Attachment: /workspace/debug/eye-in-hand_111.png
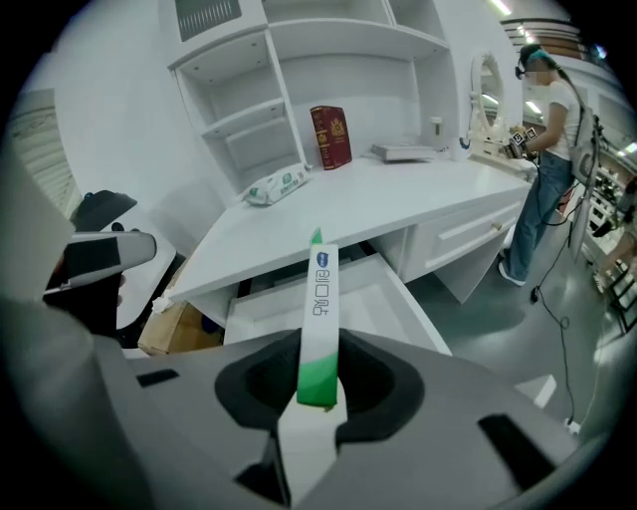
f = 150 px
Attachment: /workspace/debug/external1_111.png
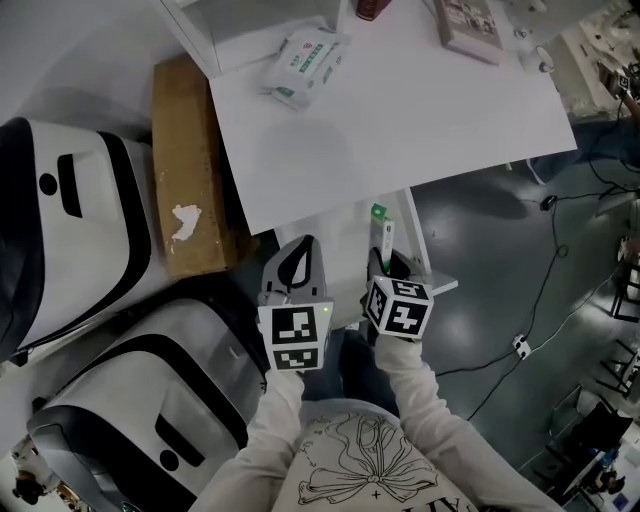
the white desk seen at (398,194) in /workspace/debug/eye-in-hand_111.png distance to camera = 0.239 meters.
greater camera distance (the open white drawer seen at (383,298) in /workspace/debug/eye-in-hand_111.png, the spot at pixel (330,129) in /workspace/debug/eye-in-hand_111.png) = The spot at pixel (330,129) in /workspace/debug/eye-in-hand_111.png.
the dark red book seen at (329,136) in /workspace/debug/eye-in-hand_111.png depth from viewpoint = 0.441 meters.
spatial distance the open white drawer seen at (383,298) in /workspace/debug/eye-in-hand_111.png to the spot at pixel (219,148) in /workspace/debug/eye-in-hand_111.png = 0.700 meters.
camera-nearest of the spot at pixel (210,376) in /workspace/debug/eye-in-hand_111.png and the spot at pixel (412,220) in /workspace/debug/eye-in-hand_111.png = The spot at pixel (210,376) in /workspace/debug/eye-in-hand_111.png.
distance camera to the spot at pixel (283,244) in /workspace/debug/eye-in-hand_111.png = 0.195 meters.
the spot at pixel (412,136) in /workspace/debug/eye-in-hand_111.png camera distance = 0.628 meters.
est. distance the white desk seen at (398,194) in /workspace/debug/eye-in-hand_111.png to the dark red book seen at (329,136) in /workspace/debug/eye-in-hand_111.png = 0.377 meters.
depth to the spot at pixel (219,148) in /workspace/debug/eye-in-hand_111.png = 0.412 meters.
